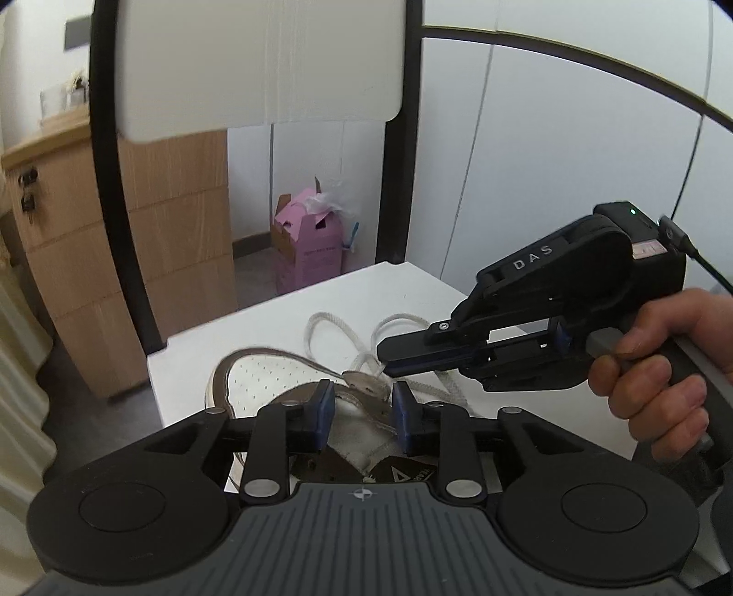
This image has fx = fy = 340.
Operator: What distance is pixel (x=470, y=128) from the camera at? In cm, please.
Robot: 52.4cm
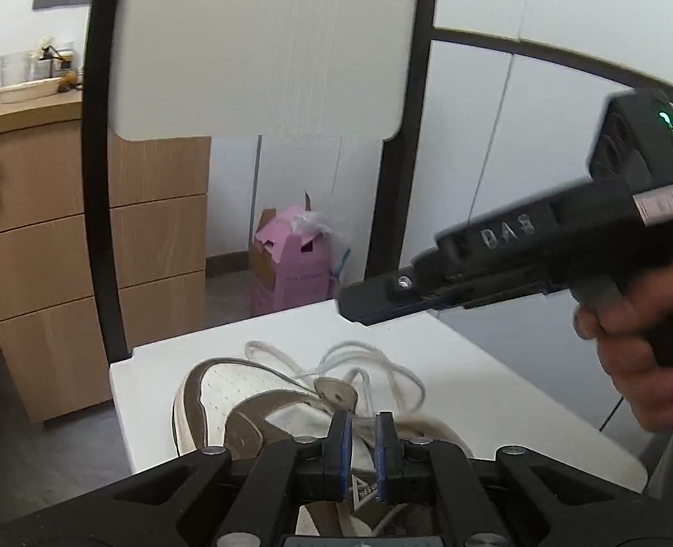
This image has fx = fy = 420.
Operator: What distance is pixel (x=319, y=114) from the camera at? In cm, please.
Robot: 38.5cm
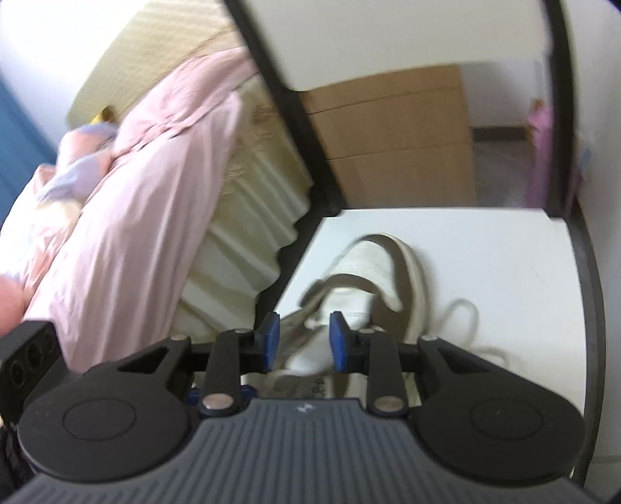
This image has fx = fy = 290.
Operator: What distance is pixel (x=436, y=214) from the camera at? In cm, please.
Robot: 33.8cm
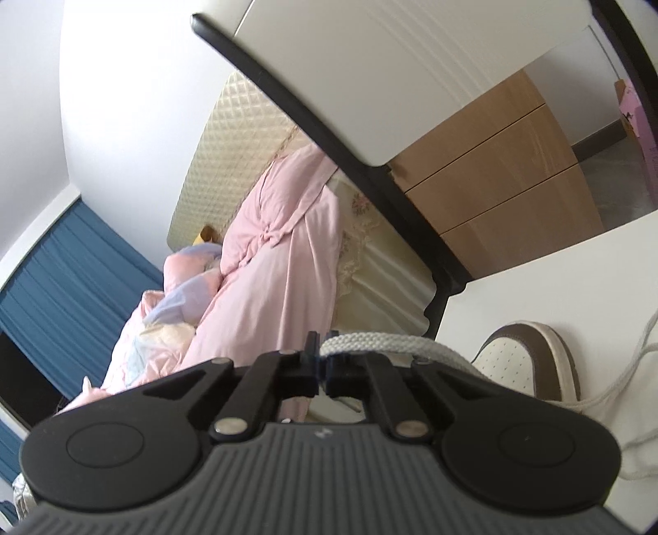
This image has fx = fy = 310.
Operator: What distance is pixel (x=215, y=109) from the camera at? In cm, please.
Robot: 107.9cm
